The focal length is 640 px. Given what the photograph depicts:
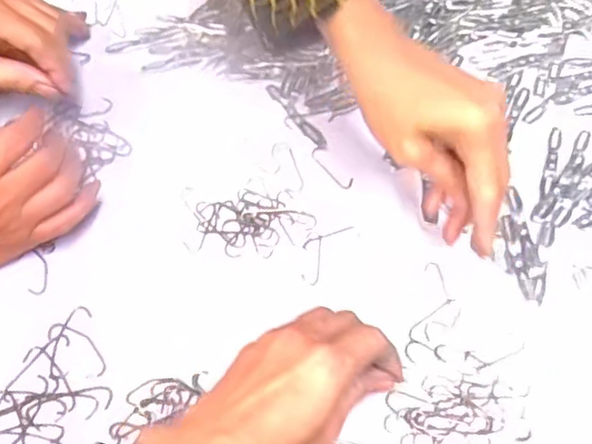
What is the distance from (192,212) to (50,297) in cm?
11.3

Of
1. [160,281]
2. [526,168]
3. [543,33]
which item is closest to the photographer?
[160,281]

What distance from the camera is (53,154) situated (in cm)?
40.0

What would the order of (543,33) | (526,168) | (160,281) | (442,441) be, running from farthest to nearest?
(543,33) > (526,168) > (160,281) > (442,441)

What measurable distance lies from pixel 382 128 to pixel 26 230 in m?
0.233

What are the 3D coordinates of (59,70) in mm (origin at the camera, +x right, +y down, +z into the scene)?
(-165, -106, 437)

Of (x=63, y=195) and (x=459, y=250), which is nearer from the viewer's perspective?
(x=63, y=195)

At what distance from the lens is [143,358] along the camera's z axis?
406mm

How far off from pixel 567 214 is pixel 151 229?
0.297 m

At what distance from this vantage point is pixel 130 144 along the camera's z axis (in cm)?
48.1

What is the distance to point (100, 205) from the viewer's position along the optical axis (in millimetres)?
457

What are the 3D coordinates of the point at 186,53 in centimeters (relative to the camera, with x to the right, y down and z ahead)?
(-9.1, -14.0, 52.3)

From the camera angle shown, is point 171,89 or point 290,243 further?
point 171,89

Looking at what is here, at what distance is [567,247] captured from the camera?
45.2 centimetres

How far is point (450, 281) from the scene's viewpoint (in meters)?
0.439

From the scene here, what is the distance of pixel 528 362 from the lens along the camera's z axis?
41.4cm

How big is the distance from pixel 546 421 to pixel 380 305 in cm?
12.1

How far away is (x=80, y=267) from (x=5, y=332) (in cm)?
6.3

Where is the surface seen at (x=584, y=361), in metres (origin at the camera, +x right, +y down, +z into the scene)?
(0.183, 0.089, 0.414)

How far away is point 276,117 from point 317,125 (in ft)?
0.110

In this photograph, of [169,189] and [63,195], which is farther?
[169,189]

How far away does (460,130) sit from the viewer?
350mm

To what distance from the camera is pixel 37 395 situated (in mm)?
391
